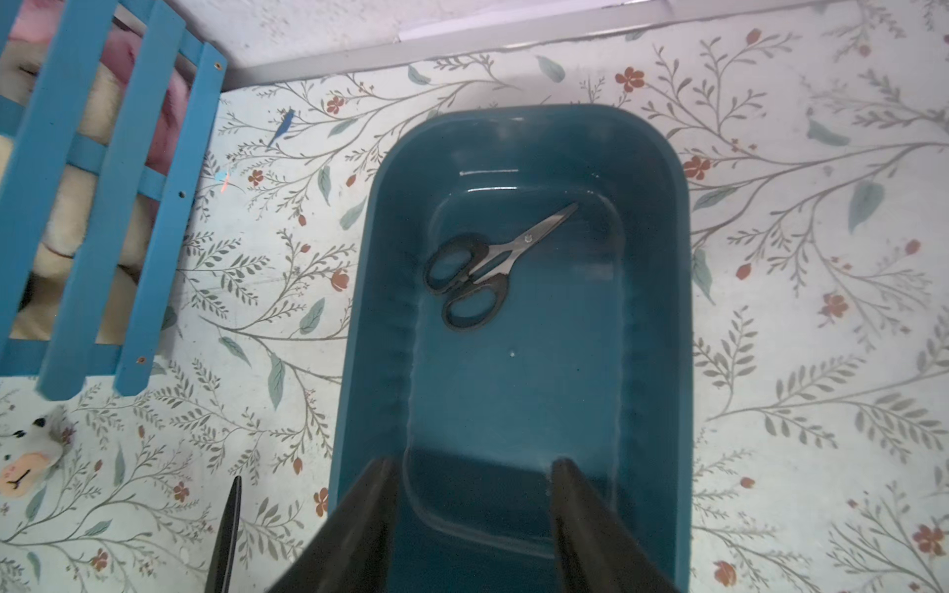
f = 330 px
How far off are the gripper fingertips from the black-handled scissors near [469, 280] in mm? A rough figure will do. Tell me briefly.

The separation between the fingertips and the black-handled scissors near [469, 280] measures 153 millimetres.

